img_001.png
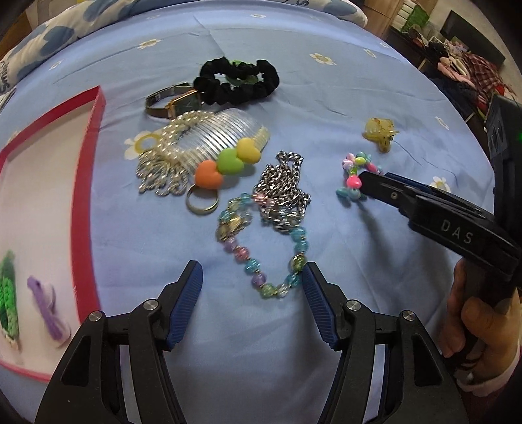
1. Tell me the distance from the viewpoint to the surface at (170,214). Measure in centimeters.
12.7 cm
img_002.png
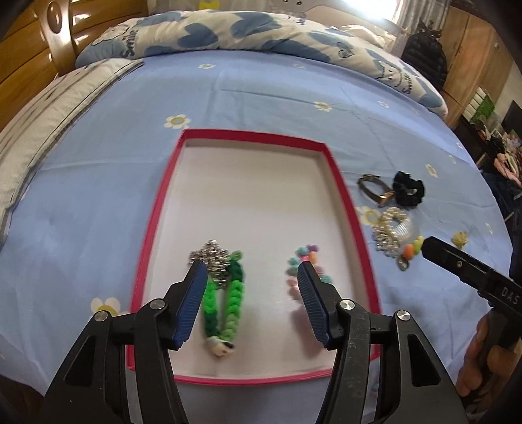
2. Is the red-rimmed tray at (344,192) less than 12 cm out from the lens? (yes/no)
no
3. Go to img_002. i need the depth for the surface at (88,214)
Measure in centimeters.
18.0 cm
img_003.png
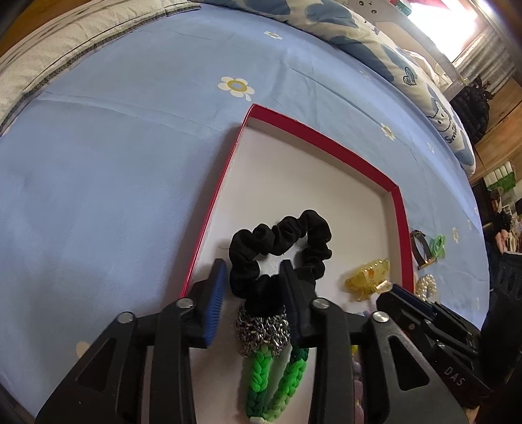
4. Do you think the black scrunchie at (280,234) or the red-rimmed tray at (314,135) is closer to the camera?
the black scrunchie
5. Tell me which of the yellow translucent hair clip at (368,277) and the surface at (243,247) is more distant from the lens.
the yellow translucent hair clip at (368,277)
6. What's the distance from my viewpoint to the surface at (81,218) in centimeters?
10.1 cm
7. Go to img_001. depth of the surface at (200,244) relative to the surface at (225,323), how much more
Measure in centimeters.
2.0 cm
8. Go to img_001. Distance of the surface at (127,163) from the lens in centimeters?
13.8 cm
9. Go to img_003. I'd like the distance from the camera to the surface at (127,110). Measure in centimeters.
14.9 cm
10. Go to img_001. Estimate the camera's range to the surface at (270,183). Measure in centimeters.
14.9 cm
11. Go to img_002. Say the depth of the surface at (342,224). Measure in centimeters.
22.8 cm
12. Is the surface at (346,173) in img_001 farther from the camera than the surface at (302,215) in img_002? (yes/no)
no
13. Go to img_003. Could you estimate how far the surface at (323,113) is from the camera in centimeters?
26.0 cm
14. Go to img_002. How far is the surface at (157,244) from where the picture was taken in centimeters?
17.7 cm
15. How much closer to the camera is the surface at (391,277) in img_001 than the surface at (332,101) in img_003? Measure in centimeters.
16.1 cm
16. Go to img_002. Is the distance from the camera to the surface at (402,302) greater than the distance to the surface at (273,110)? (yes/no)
no
